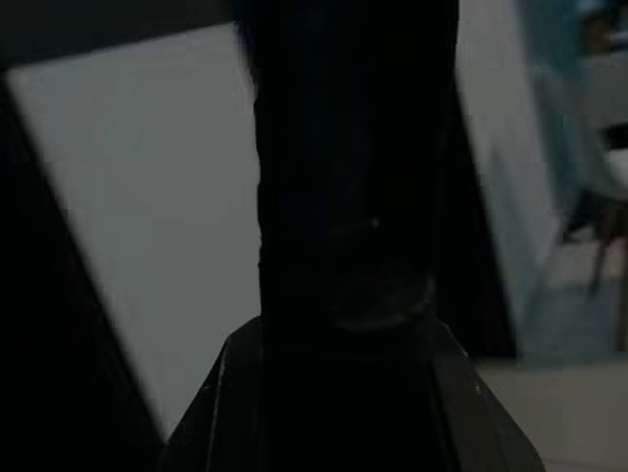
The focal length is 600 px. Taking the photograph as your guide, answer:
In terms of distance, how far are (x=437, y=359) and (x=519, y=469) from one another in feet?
0.051

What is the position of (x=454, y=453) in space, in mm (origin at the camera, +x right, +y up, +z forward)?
(16, -24, 68)

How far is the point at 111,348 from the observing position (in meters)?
0.567

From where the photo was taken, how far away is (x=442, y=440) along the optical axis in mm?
70

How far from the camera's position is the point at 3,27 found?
50.0 cm

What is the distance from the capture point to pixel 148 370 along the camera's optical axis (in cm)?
61.0

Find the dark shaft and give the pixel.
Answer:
[348, 145]

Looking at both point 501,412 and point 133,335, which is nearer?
point 501,412

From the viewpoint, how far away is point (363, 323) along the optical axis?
69mm

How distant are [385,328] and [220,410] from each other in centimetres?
2.2

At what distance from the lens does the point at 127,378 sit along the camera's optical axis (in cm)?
58.4

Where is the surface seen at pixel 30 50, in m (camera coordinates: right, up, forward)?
(-0.253, 0.165, 0.518)

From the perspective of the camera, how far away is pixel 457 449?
0.068 metres

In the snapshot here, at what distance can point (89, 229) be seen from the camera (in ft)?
1.843

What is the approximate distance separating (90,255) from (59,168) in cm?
8.6

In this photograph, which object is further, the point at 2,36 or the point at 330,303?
the point at 2,36
